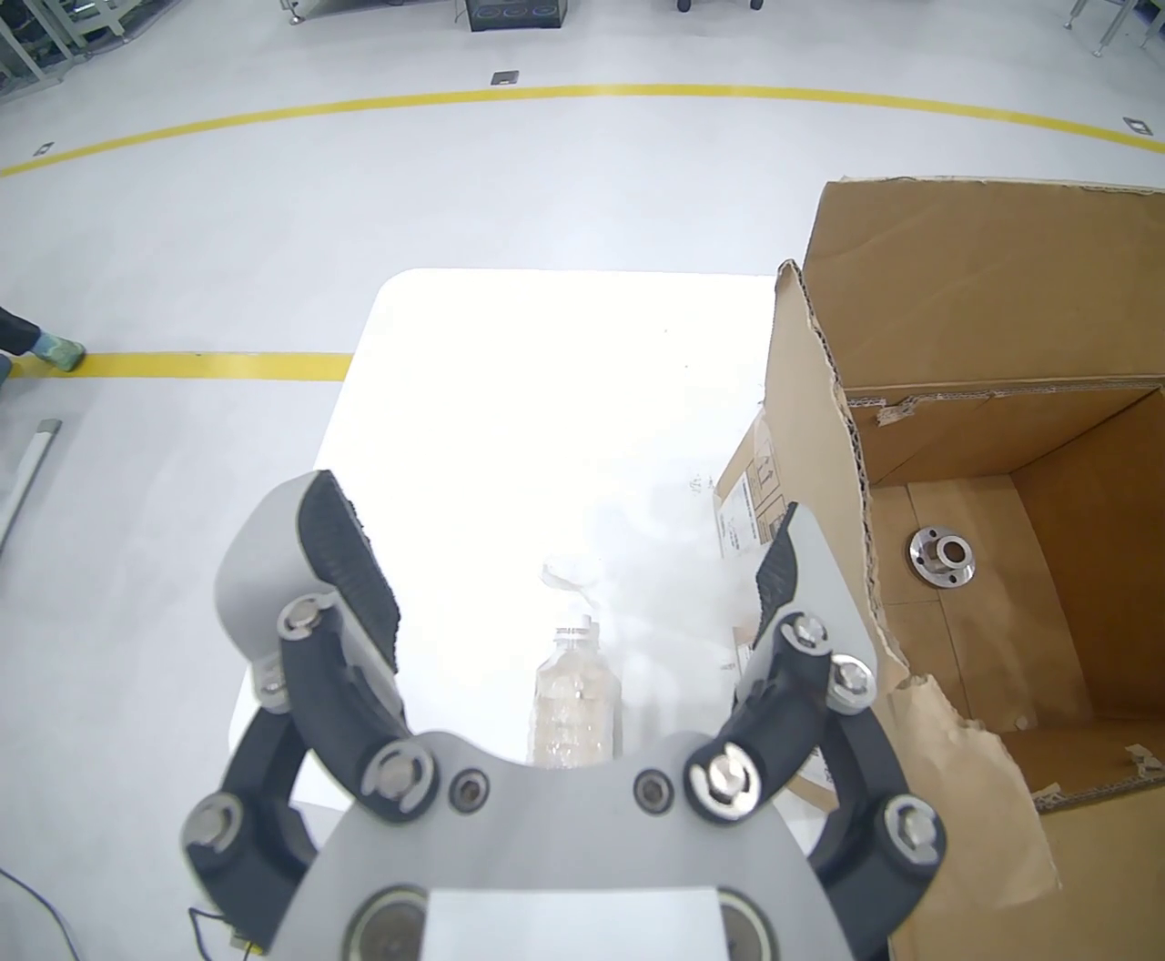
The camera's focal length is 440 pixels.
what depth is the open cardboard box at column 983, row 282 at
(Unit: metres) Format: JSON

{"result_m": 0.218}

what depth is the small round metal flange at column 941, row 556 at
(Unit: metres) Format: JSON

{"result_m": 0.363}

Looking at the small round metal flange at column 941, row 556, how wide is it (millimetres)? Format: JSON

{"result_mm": 55}

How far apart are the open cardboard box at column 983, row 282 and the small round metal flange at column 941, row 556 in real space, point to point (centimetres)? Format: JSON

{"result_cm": 24.7}

